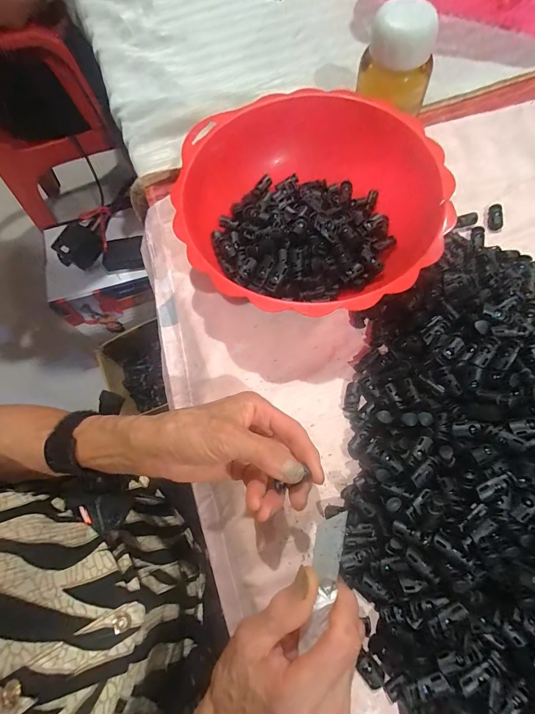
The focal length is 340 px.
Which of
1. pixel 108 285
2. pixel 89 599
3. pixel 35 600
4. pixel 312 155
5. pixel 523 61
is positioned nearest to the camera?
pixel 35 600

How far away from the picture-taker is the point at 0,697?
0.605ft

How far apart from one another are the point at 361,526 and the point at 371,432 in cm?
7.8

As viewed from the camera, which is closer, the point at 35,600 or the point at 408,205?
the point at 35,600

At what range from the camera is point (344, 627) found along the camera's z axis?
18.4 centimetres

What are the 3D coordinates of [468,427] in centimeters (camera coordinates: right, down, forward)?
(15.3, 5.5, 24.1)

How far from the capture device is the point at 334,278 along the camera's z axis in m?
0.332

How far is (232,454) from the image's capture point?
22.6 centimetres

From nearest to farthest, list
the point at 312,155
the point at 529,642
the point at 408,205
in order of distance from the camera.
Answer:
the point at 529,642 → the point at 408,205 → the point at 312,155

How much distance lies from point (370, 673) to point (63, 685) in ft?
0.678

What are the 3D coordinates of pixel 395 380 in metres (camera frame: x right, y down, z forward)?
(0.115, 0.023, 0.292)

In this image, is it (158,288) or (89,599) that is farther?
(158,288)

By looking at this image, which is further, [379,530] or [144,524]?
[144,524]

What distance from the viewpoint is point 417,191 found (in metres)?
0.327

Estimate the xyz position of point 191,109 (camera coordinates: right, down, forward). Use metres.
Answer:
(-0.090, -0.300, 0.459)

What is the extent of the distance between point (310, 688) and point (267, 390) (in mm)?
216

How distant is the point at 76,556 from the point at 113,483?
59 millimetres

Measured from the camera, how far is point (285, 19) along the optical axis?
528 millimetres

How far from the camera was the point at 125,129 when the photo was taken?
0.476 meters

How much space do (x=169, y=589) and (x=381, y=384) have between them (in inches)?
11.42

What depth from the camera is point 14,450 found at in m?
0.300

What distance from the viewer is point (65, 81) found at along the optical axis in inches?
25.53

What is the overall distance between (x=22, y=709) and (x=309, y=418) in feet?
0.851
